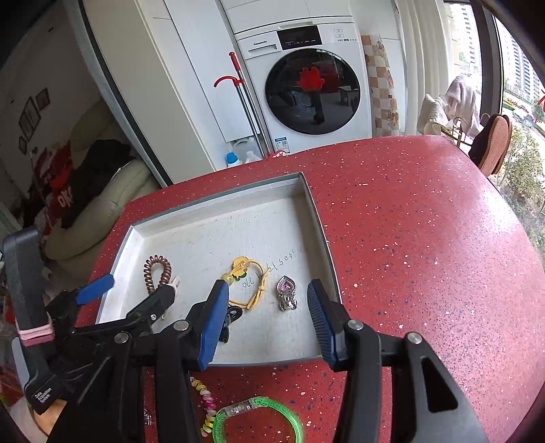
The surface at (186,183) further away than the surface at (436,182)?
yes
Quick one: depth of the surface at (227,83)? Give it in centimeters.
88.7
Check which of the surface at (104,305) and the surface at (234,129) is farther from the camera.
surface at (234,129)
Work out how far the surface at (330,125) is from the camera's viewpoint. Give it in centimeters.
101.3
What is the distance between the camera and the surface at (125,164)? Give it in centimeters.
92.9
